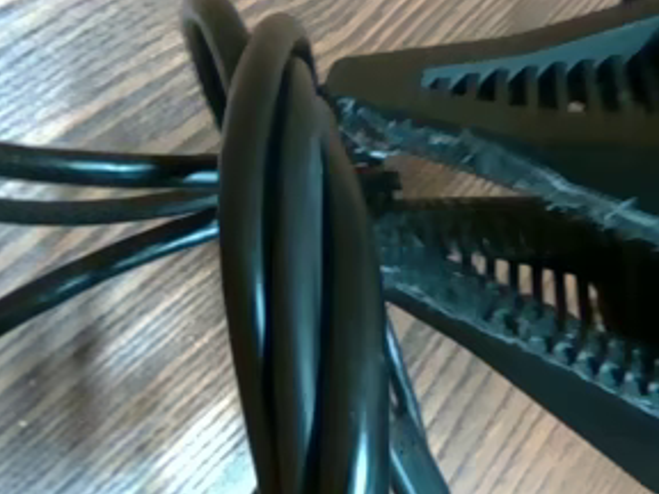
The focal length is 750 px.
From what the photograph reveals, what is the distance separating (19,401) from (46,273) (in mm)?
28

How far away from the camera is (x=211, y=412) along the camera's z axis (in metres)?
0.183

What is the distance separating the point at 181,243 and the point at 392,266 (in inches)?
2.39

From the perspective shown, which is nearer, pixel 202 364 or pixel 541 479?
pixel 202 364

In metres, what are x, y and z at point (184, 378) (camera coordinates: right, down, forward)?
(-0.035, 0.032, 0.180)

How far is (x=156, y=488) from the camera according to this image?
0.576 ft

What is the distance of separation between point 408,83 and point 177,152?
74mm

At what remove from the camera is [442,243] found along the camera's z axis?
144mm

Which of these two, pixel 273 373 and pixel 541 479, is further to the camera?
pixel 541 479

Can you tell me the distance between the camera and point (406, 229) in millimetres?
145

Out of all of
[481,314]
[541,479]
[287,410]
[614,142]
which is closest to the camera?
[287,410]

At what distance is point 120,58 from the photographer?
17.1 centimetres

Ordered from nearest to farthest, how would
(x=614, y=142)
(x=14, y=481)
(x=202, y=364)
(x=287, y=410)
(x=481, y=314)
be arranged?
(x=287, y=410)
(x=614, y=142)
(x=481, y=314)
(x=14, y=481)
(x=202, y=364)

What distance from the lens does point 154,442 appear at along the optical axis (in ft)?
0.575

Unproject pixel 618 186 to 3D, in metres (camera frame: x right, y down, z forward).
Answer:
(0.040, -0.008, 0.102)

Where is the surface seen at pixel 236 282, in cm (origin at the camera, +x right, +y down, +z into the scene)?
(-0.9, 0.3, 7.0)

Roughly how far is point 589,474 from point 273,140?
0.230 metres

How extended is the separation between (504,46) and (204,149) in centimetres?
8.2

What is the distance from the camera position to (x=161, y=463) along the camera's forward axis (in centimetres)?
17.6

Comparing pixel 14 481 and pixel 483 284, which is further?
pixel 14 481

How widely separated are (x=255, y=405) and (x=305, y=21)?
149mm

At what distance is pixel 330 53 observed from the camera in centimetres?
20.2

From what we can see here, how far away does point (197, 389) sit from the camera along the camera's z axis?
0.596ft
